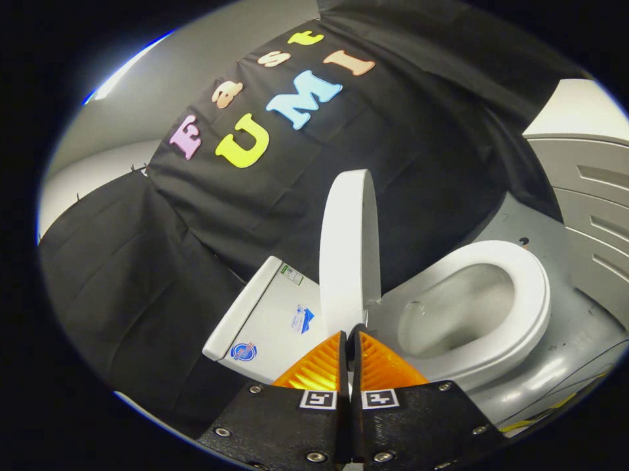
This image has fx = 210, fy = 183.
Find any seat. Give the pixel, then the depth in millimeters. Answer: x=521, y=294, 193 millimeters
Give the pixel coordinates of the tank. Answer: x=270, y=321
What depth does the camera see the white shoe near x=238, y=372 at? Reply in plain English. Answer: I can't spot any white shoe.
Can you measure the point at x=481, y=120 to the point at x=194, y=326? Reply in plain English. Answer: In the real scene, the point at x=481, y=120 and the point at x=194, y=326 are separated by 1822 millimeters, point to point.
